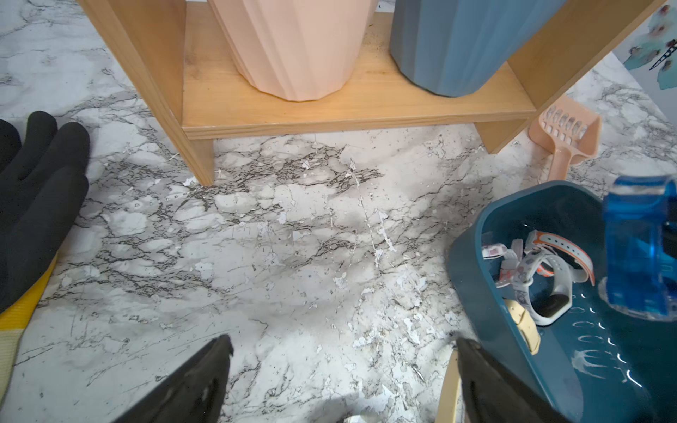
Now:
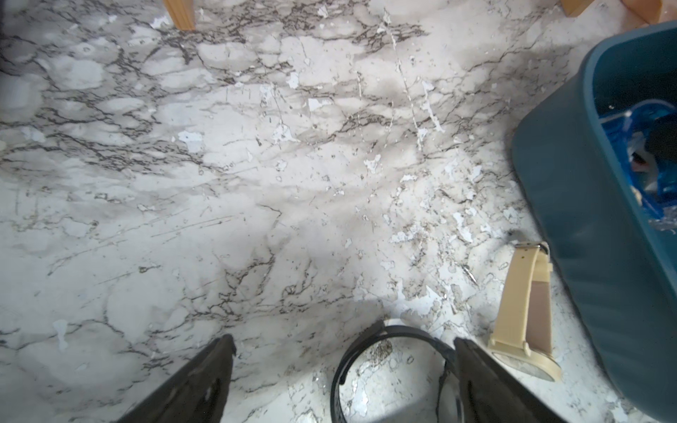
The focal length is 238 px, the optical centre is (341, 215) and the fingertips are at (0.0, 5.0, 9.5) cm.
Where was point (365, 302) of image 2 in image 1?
[331, 401]
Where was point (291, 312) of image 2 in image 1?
[271, 412]
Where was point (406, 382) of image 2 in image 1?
out of view
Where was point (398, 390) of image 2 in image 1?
out of view
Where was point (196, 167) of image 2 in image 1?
[206, 290]
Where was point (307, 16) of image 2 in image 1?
[294, 168]
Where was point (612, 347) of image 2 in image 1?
out of view
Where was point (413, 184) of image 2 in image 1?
[371, 295]
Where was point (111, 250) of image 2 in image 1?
[136, 362]
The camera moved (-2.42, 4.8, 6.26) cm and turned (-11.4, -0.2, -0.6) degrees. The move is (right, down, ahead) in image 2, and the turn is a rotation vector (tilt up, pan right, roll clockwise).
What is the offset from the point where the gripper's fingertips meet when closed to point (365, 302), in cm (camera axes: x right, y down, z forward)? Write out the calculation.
Match in image 1: (331, 401)
Lens distortion: small
Corrected for the turn = (331, 401) rotated by (11.4, 0.2, 0.6) degrees = (331, 334)
Parallax in x = 331 - 365 = -34 px
Pixels from centre = 331 - 341 = -10 px
Depth = (focal length * move right - pixels from centre * move ahead) / parallax = (238 * (-2.42) - (-10) * 6.26) / (-34) = (-575.96 - (-62.6)) / (-34) = -513.36 / (-34) = 15.1 cm
Right of the camera ~ 1.5 cm
Down from the camera ~ 5.2 cm
Offset = (right, down, depth) - fingertips = (1.5, 5.2, 15.1) - (0.0, 5.0, 9.5) = (1.5, 0.2, 5.6) cm
Between the fingers? no
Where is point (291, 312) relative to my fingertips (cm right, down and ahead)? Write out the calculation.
Match in image 1: (271, 412)
Lens distortion: small, but non-square pixels can throw off triangulation
Depth by eye ~ 14.8 cm
Right of the camera ~ -3.1 cm
Down from the camera ~ 5.7 cm
Offset = (right, down, depth) - fingertips = (-3.1, 5.7, 14.8) - (0.0, 5.0, 9.5) = (-3.1, 0.7, 5.3) cm
Between the fingers? no
